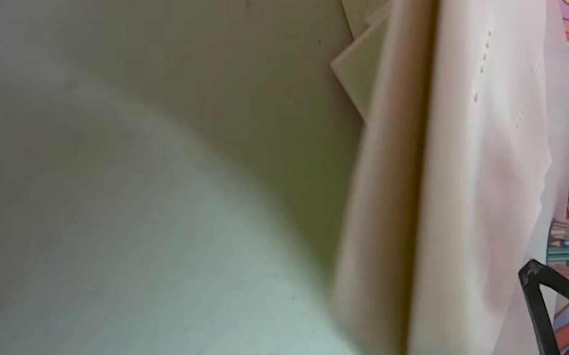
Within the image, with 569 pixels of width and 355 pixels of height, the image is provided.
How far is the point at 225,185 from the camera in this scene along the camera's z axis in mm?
149

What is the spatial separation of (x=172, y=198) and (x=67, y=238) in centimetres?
2.6

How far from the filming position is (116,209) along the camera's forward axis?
0.419 ft

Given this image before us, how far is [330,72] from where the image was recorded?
177mm

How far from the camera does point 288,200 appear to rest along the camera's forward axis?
16.8cm

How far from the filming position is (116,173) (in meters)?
0.126

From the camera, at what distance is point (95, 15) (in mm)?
118

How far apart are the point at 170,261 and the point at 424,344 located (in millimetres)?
78

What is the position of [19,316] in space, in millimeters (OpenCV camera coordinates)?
(-55, 27, 117)

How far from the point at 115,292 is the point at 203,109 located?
0.168 ft

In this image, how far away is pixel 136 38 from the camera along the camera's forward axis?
4.90 inches

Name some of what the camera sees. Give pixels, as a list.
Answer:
- cream pages (454, 148)

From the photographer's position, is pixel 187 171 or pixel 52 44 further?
pixel 187 171

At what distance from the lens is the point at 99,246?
126 millimetres

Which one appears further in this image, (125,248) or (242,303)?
(242,303)

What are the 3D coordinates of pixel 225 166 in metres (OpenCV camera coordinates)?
(-0.017, -0.004, 0.148)
